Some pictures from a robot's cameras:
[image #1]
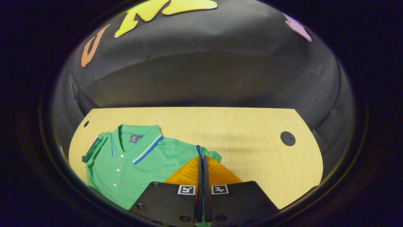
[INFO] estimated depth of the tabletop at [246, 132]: 9 inches
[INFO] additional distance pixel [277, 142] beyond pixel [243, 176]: 2 inches
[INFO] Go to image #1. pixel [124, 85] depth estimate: 11 inches
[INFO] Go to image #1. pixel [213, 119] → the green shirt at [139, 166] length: 9 inches
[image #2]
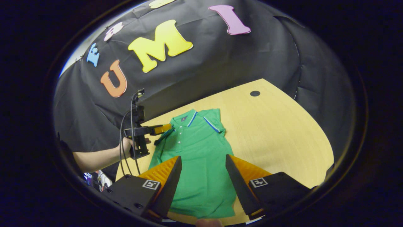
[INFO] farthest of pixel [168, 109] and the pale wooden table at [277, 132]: Pixel [168, 109]
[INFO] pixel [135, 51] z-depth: 16 inches
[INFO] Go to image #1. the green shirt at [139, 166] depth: 6 inches
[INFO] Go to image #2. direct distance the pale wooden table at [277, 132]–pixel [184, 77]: 22 inches
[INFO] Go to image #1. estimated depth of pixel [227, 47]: 7 inches
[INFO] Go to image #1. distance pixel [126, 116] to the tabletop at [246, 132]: 15 inches
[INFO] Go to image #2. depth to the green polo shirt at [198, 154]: 13 inches
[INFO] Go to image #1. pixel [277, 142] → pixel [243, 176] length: 5 inches
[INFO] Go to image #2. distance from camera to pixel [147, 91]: 23 inches
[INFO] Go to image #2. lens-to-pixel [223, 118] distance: 17 inches
